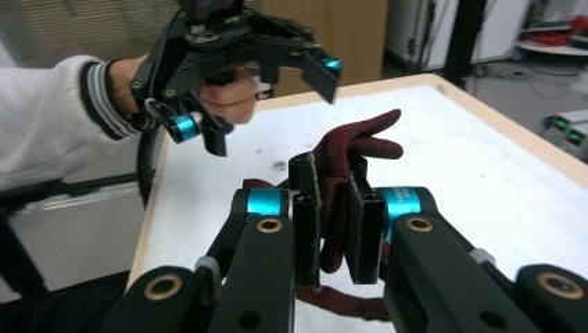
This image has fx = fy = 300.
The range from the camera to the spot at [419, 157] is 0.422 meters.
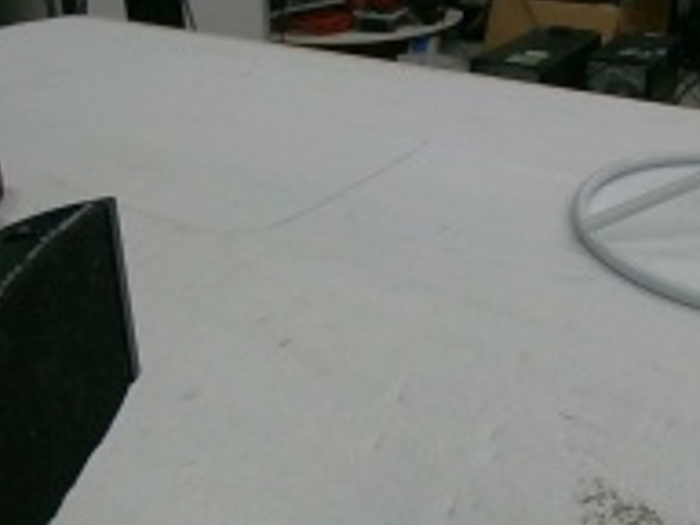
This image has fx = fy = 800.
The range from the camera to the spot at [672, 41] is 1.804 meters.
